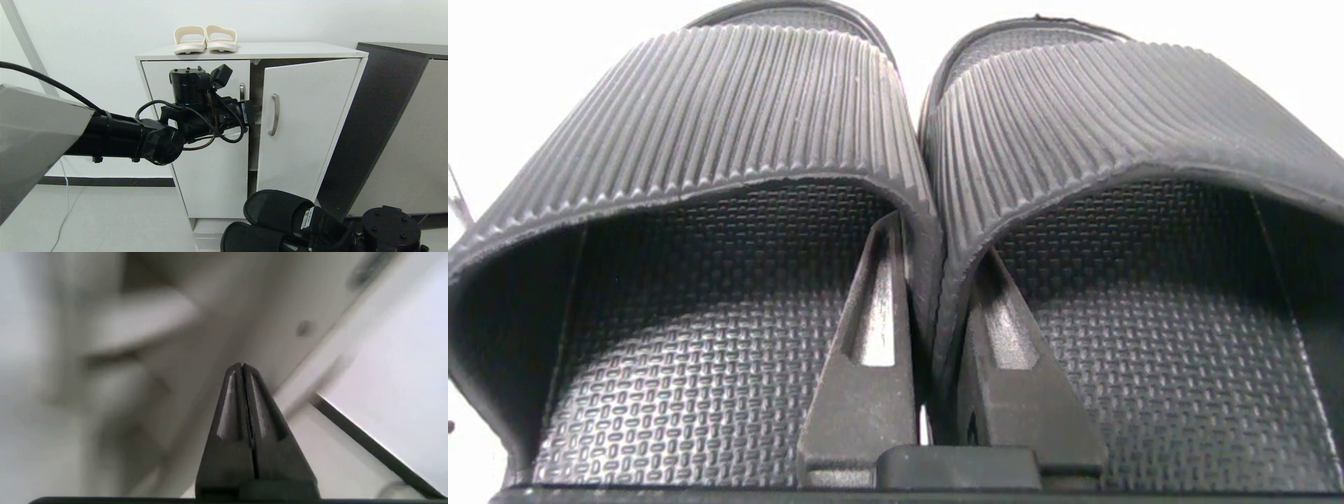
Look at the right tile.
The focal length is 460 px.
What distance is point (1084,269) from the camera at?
Maybe 13.4 centimetres.
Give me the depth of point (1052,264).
13.1 centimetres, roughly.
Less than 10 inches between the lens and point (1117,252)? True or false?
true
